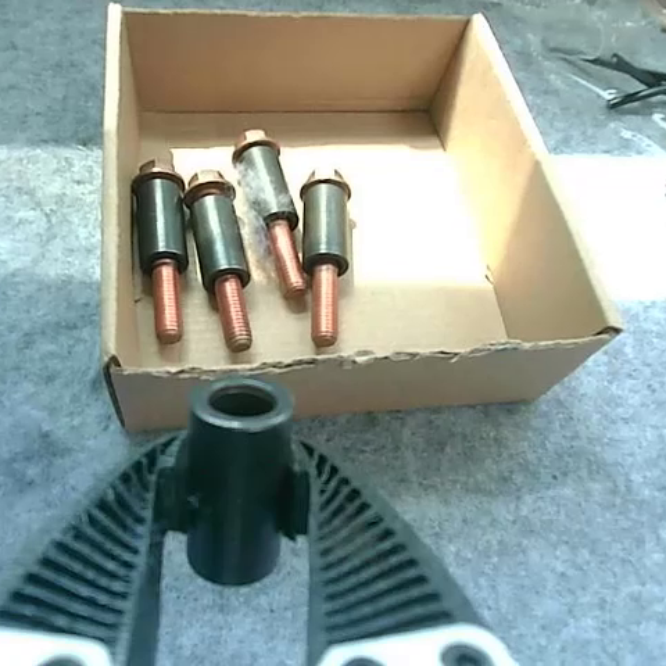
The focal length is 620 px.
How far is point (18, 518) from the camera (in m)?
0.191
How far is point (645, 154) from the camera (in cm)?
30.8
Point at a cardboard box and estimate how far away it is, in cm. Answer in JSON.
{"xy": [365, 373], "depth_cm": 18.6}
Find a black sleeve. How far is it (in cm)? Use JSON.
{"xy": [240, 477], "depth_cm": 10.6}
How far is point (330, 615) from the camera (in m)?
0.082
